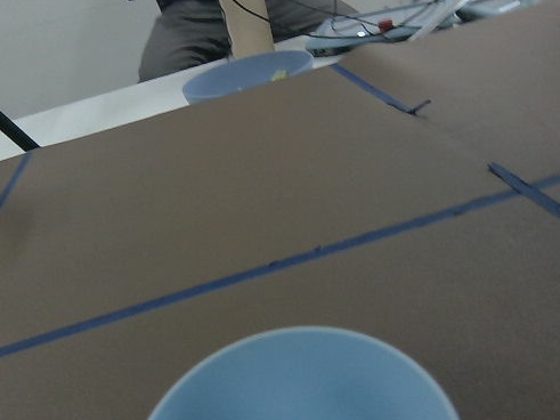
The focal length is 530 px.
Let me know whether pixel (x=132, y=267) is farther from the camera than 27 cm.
yes
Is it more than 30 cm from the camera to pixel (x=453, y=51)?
yes
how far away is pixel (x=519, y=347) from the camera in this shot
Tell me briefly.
Approximately 23.7 cm.
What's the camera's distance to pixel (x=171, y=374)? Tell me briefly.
26.6 cm from the camera.
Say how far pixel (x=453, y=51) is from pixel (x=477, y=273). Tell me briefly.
About 39.7 cm.
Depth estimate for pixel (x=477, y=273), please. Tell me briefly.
Roughly 28.4 cm.
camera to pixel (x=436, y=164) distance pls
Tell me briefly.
About 39.3 cm.
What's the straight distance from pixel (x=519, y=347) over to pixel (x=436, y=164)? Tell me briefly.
Straight line: 18.1 cm.
